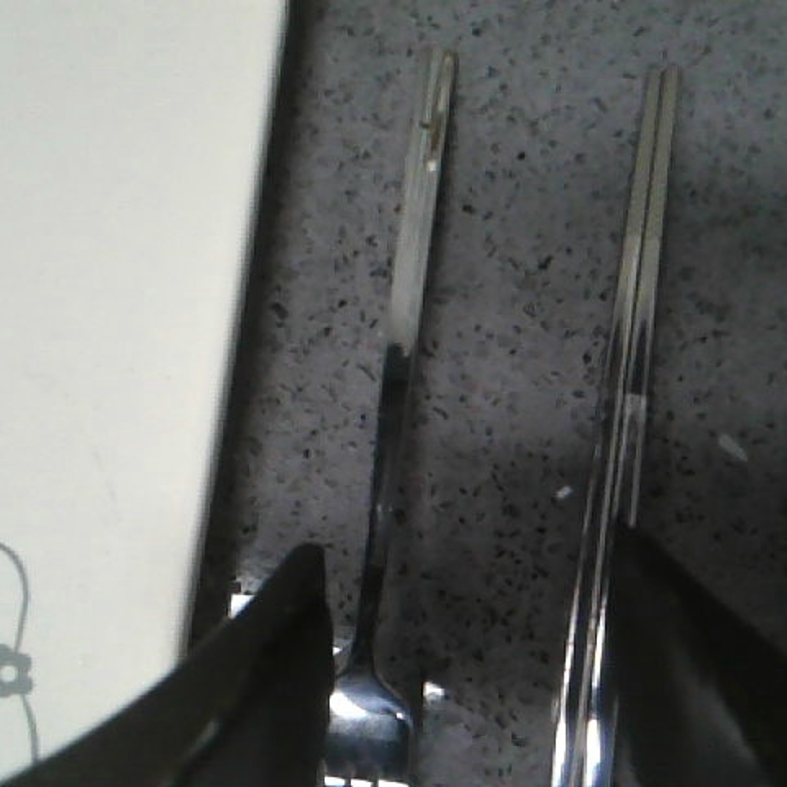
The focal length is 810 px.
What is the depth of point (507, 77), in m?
0.189
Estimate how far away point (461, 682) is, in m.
0.175
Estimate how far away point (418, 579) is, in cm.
17.7
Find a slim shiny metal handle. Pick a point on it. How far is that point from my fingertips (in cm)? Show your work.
Where the fingertips would meet: pixel (474, 596), depth ≈ 11.7 cm
Slim shiny metal handle: pixel (438, 66), depth ≈ 18.9 cm
Ahead = object depth - fingertip depth = 18.9 - 11.7 = 7.2 cm
Right of the fingertips ≈ -0.7 cm
Down from the fingertips ≈ -10.4 cm
Distance = √(ahead² + right² + down²) = √(7.2² + (-0.7)² + (-10.4)²) = 12.7 cm
